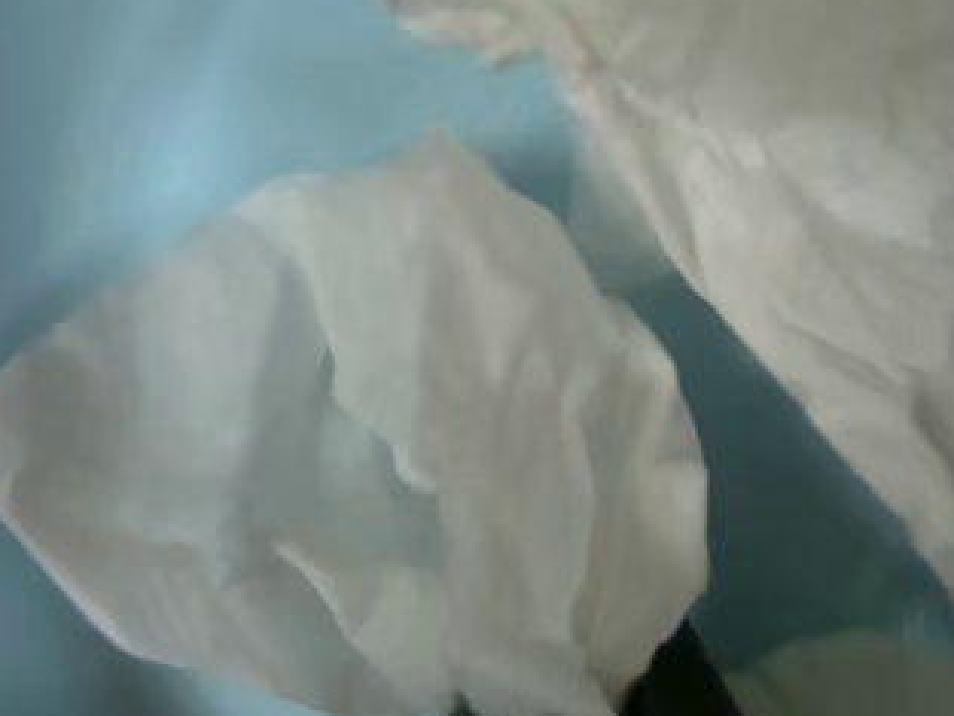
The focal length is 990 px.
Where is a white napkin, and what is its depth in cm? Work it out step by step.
Pixel: (333, 455)
Edges: (193, 666), (616, 302)
Size in the image = sqrt((616 - 193)^2 + (666 - 302)^2) = 558 px
Real size: about 5.1 cm
Depth = focal length * real size / size in the image = 990 * 5.1 / 558 = 9.0 cm
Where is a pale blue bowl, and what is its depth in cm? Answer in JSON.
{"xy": [135, 56], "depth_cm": 8.9}
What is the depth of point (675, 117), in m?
0.086
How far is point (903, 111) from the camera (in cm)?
8.2
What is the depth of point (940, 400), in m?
0.085
